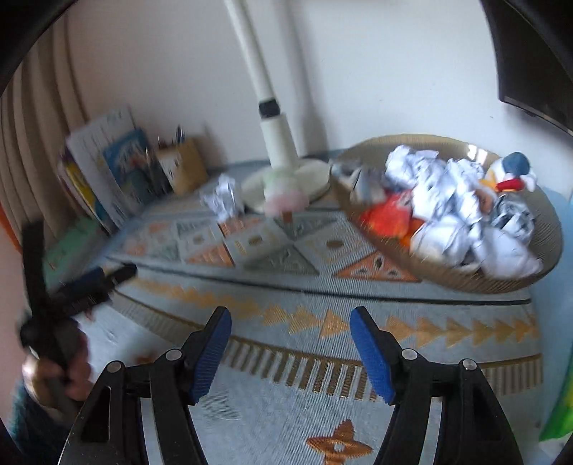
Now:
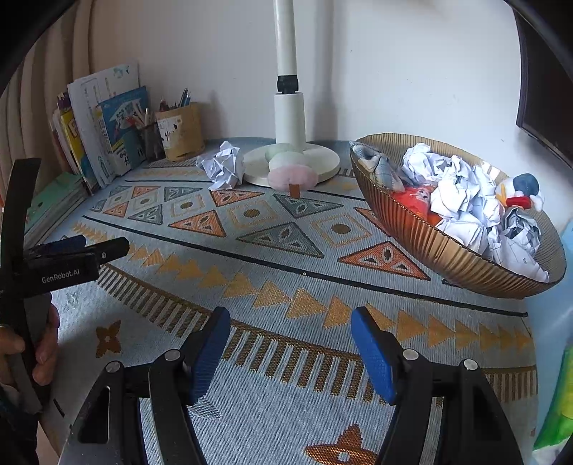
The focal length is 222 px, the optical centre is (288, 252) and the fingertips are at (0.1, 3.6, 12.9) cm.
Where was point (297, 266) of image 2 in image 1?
[296, 286]
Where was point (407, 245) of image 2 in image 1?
[393, 253]
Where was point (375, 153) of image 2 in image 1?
[355, 168]
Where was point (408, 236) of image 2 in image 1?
[392, 246]
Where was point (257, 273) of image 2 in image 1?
[263, 296]
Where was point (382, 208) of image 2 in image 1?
[362, 224]
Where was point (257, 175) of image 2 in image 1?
[257, 202]
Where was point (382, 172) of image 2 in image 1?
[362, 187]
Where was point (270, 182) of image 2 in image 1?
[268, 209]
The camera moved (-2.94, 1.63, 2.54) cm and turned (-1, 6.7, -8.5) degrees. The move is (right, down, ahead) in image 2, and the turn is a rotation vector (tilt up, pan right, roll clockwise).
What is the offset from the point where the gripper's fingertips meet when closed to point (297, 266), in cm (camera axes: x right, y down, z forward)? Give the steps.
In image 1: (296, 286)
Lens distortion: small
With the camera's turn undone = (296, 286) rotated by (1, -6.7, 8.5) degrees = (265, 281)
Disparity in x = 265 - 297 = -32 px
Pixels from centre = 265 - 288 = -23 px
Depth = (focal length × move right - pixels from centre × move ahead) / disparity = (222 × (-2.94) - (-23) × 2.54) / (-32) = (-652.68 - (-58.42)) / (-32) = -594.26 / (-32) = 18.6 cm
Right of the camera = (x - centre x) × depth / focal length = (297 - 288) × 18.6 / 222 = 0.8 cm
Down from the camera = (y - centre y) × depth / focal length = (266 - 252) × 18.6 / 222 = 1.2 cm
From the fingertips = (right, down, depth) - fingertips = (0.8, 1.2, 18.6) - (0.1, 3.6, 12.9) = (0.7, -2.4, 5.7) cm
If I closed now, would that point be between the fingertips? no
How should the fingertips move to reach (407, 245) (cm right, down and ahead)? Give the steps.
In image 1: (393, 253)
Lens distortion: too large to triangulate
Depth by eye ≈ 14.8 cm
Right of the camera ≈ 8.8 cm
Down from the camera ≈ -0.5 cm
From the fingertips = (right, down, depth) - fingertips = (8.8, -0.5, 14.8) - (0.1, 3.6, 12.9) = (8.7, -4.1, 1.9) cm
If I closed now, would that point be between the fingertips? no
